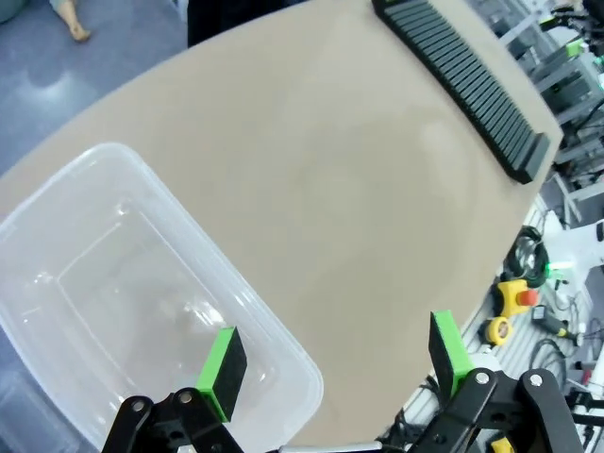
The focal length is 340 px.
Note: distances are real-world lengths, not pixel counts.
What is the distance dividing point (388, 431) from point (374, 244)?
1.199 feet

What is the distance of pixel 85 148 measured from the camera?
1.194 ft

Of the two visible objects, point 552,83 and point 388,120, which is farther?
point 552,83

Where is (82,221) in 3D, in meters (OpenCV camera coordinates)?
(-0.257, -0.012, 0.345)

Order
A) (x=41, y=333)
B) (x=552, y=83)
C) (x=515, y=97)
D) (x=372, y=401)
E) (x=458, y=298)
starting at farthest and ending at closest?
(x=552, y=83), (x=515, y=97), (x=458, y=298), (x=372, y=401), (x=41, y=333)

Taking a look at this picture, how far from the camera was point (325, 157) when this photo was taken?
47.3 centimetres

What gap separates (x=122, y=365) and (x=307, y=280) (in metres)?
0.249

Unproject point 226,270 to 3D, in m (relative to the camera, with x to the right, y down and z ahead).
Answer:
(-0.067, 0.035, 0.301)

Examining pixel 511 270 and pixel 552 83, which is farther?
pixel 552 83

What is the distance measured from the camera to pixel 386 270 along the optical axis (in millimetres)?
467

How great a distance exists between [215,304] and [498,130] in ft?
2.019

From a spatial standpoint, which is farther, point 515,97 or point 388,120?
point 515,97

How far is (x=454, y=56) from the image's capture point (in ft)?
1.986

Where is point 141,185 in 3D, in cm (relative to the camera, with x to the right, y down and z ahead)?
(-16.0, -4.6, 31.3)

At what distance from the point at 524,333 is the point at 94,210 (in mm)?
939

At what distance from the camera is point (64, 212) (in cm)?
30.6

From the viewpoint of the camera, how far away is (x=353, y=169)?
48.4 cm

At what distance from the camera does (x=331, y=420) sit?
39.6 cm

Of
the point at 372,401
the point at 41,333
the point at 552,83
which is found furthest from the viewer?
the point at 552,83

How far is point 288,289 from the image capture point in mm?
417

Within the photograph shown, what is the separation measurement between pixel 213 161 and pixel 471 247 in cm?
43.0

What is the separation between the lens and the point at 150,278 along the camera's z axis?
14.38 inches

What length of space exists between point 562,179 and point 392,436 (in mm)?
2686
